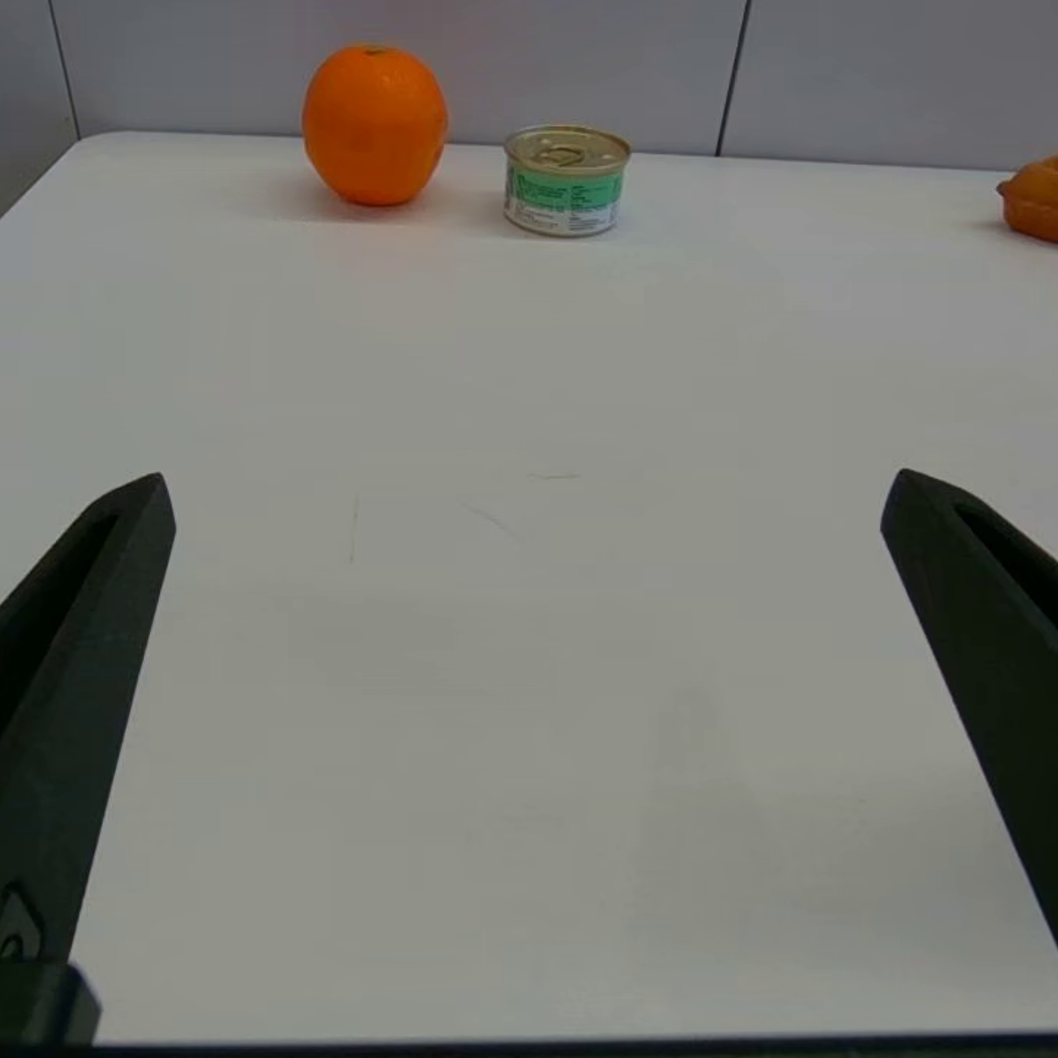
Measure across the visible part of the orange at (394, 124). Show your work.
True size ≈ 7.3 cm
Endpoints: (303, 124), (447, 124)
Size in pixels = 447 − 303 = 144 px
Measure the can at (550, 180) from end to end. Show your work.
True size ≈ 5.9 cm
Endpoints: (506, 180), (622, 180)
Size in pixels = 622 − 506 = 116 px
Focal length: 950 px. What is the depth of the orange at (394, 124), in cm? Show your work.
Distance from the camera = focal length × true size / size in pixels = 950 × 7.3 / 144 = 48.2 cm
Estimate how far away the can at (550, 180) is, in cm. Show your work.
Distance from the camera = focal length × true size / size in pixels = 950 × 5.9 / 116 = 48.3 cm
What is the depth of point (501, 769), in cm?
23.7
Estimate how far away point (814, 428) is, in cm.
36.1
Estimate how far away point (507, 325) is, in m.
0.41
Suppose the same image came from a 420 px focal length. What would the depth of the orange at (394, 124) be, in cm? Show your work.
Distance from the camera = focal length × true size / size in pixels = 420 × 7.3 / 144 = 21.3 cm
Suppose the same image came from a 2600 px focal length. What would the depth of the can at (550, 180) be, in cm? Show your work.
Distance from the camera = focal length × true size / size in pixels = 2600 × 5.9 / 116 = 132.2 cm
